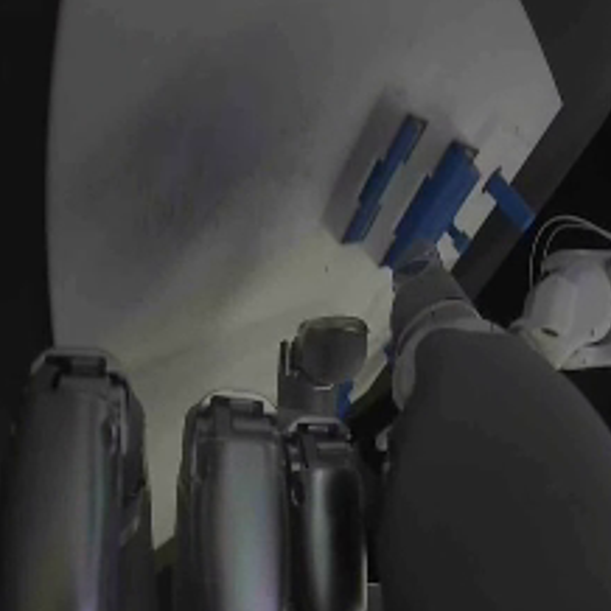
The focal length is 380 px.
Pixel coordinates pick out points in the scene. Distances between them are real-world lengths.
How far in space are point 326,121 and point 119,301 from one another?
8.7 centimetres

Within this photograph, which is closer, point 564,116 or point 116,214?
point 116,214

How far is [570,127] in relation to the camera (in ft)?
1.285

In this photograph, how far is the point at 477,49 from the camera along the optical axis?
0.525 feet

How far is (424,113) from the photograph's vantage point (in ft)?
0.555

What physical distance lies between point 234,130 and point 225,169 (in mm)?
11

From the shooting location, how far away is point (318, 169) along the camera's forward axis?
14.8 centimetres

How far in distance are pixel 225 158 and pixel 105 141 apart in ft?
0.129

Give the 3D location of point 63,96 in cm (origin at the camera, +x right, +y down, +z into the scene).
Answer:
(-5.3, -3.7, 7.0)

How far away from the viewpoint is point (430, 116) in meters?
0.173

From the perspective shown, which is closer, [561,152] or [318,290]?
[318,290]

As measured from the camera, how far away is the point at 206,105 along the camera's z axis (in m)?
0.098

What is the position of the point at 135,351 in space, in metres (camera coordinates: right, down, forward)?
(-0.065, 0.013, 0.138)

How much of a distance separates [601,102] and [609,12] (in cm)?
25.3

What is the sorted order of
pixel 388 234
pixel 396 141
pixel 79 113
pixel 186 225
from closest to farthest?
pixel 79 113 → pixel 186 225 → pixel 396 141 → pixel 388 234

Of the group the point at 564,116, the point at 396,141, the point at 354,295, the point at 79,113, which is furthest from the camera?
the point at 564,116

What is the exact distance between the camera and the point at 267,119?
4.56 inches

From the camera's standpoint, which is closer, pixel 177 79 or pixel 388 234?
pixel 177 79

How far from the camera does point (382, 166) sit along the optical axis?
6.32 inches

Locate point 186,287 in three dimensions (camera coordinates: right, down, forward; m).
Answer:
(-0.044, -0.006, 0.138)

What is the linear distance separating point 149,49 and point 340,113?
76mm

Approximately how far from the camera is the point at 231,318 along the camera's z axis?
0.561ft
